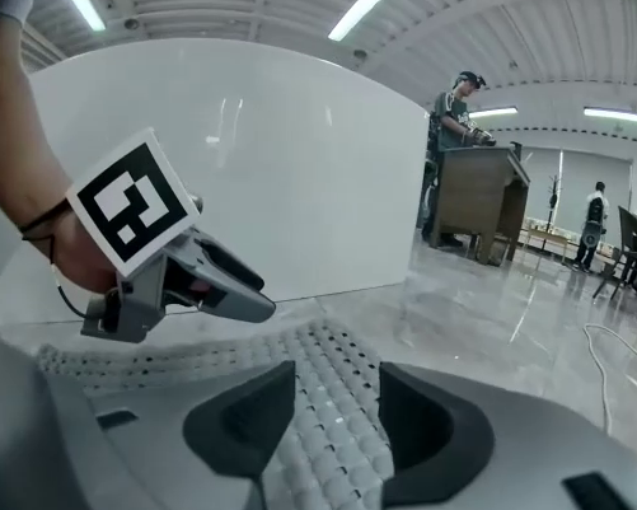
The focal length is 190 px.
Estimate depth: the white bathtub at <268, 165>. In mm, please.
367
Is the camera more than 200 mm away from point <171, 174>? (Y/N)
N
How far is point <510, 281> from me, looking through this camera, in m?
0.701
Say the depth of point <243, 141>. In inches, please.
13.2
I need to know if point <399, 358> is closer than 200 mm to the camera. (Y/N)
N
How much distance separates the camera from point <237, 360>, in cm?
26.6
